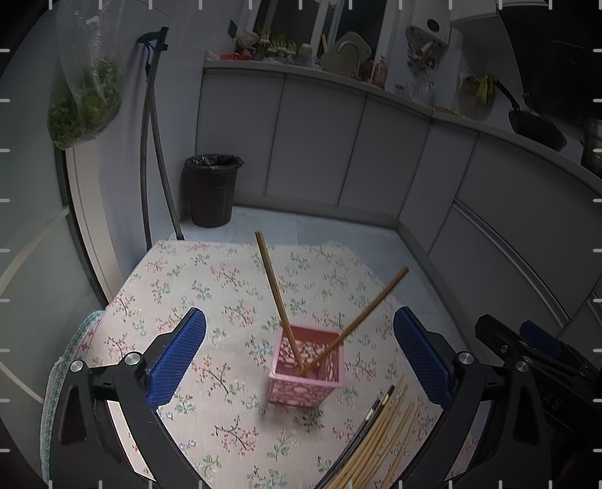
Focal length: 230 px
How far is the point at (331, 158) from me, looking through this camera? 114.0 cm.
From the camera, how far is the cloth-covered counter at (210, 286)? 40.5 cm.
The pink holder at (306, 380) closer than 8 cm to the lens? No.
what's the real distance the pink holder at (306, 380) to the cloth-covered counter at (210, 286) 27.1 cm.
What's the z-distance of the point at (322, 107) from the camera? 97.8 cm.
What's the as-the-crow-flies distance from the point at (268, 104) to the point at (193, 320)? 112.3 cm.
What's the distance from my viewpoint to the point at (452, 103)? 112.2 cm.
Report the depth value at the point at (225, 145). 105.8 cm.
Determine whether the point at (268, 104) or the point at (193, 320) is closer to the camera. The point at (193, 320).
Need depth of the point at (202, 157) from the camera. 101.5 cm.
